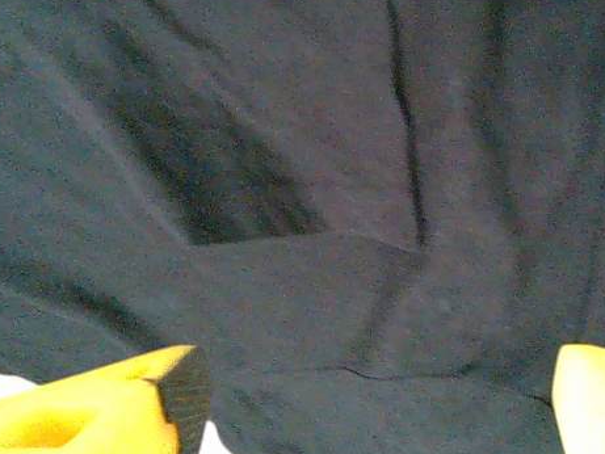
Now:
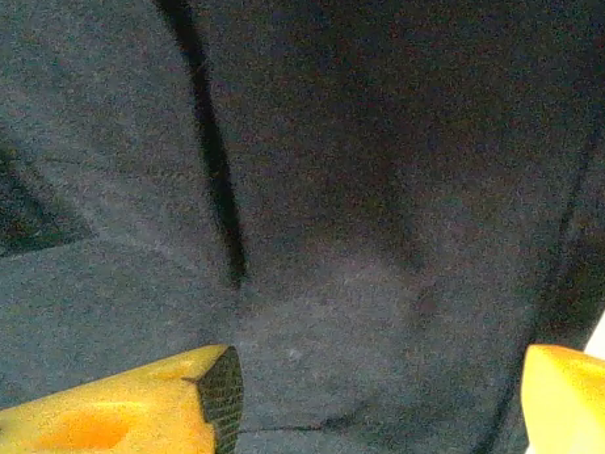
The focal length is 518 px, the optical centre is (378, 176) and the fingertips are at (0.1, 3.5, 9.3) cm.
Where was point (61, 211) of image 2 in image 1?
[316, 216]
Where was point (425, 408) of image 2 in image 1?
[527, 352]
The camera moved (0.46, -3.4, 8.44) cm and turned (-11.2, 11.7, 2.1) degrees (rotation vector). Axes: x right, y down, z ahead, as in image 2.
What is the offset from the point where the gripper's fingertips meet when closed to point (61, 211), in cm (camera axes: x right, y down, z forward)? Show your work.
In image 1: (316, 216)
Lens distortion: small
With the camera's turn undone = (316, 216) rotated by (11.2, -11.7, -2.1) degrees = (203, 118)
Shift in x = 203 - 61 = 142 px
Pixels from centre = 203 - 378 = -175 px
Depth = (focal length * move right - pixels from centre * move ahead) / shift = (518 * 0.46 - (-175) * 8.44) / 142 = (238.28 - (-1477)) / 142 = 1715.28 / 142 = 12.1 cm
Right of the camera = (x - centre x) * depth / focal length = (61 - 378) * 12.1 / 518 = -7.4 cm
Down from the camera = (y - centre y) * depth / focal length = (211 - 176) * 12.1 / 518 = 0.8 cm
Offset = (right, down, depth) - fingertips = (-7.4, 0.8, 12.1) - (0.1, 3.5, 9.3) = (-7.5, -2.7, 2.8) cm
Between the fingers? no
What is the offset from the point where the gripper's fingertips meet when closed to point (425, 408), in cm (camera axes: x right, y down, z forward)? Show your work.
In image 1: (527, 352)
Lens distortion: small
With the camera's turn undone = (527, 352) rotated by (11.2, -11.7, -2.1) degrees = (417, 237)
Shift in y = 237 - 408 = -171 px
Pixels from centre = 237 - 176 = 61 px
Depth = (focal length * move down - pixels from centre * move ahead) / shift = (518 * (-3.4) - 61 * 8.44) / (-171) = (-1761.2 - 514.84) / (-171) = -2276.04 / (-171) = 13.3 cm
Right of the camera = (x - centre x) * depth / focal length = (425 - 378) * 13.3 / 518 = 1.2 cm
Down from the camera = (y - centre y) * depth / focal length = (408 - 176) * 13.3 / 518 = 6.0 cm
Offset = (right, down, depth) - fingertips = (1.2, 6.0, 13.3) - (0.1, 3.5, 9.3) = (1.1, 2.5, 4.0) cm
Between the fingers? no
